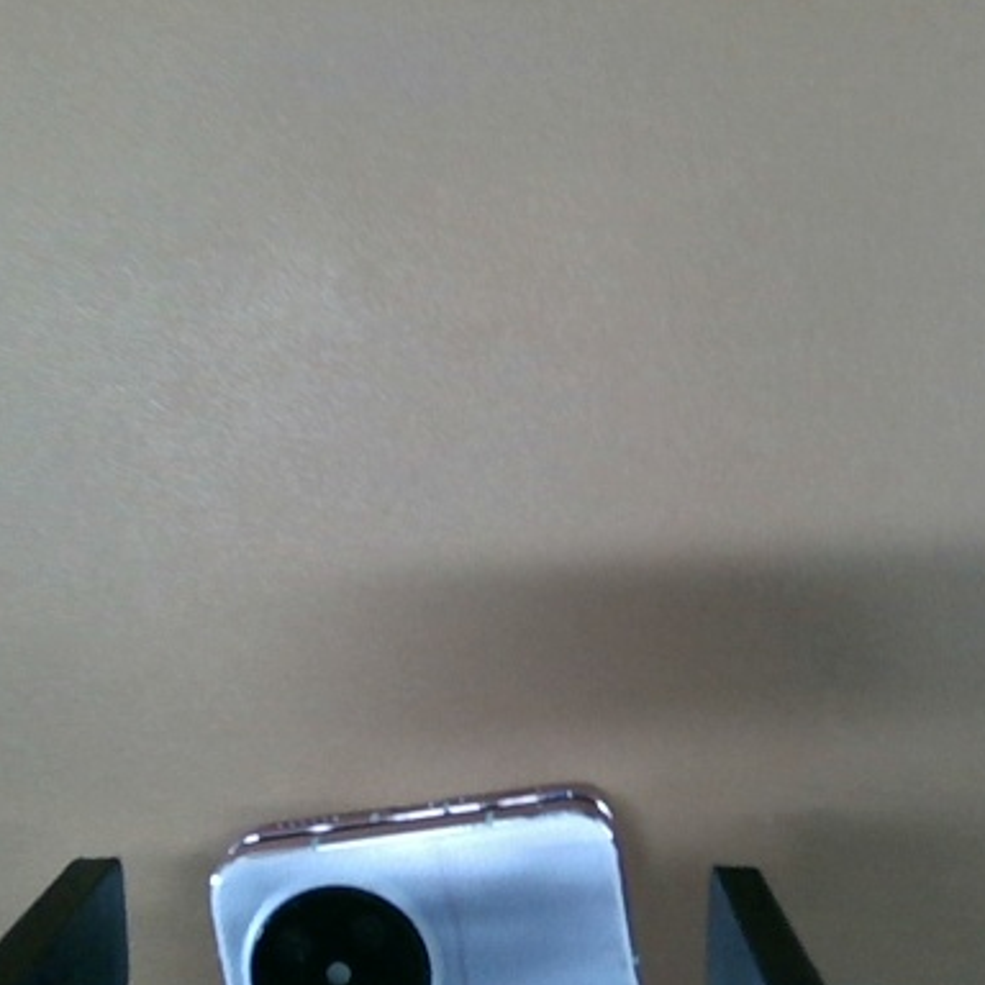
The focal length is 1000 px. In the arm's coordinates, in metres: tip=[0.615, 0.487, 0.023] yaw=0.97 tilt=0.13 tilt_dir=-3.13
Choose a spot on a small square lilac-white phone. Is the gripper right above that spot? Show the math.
Small square lilac-white phone: pixel (434, 963)
Going straight down, the gripper lands at: (434, 868)
Offset right in the image: about 0.000 m
Offset up in the image: about -0.017 m
Image right, in the arm's axes = (cos(yaw), sin(yaw)) = (cos(0.97), sin(0.97)) = (0.565, 0.825)
Image up, in the arm's axes = (-sin(yaw), cos(yaw)) = (-0.825, 0.565)
Move = offset right * image right + offset up * image up = 0.000 * (0.565, 0.825) + (-0.017) * (-0.825, 0.565) = (0.014, -0.010) m
New position = tip + move = (0.615, 0.487) + (0.014, -0.010) = (0.629, 0.477) m
Length of the move = sqrt(0.014^2 + (-0.010)^2) = 0.017 m
Lined up (within 0.02 m)? 0.017 < 0.02, so yes
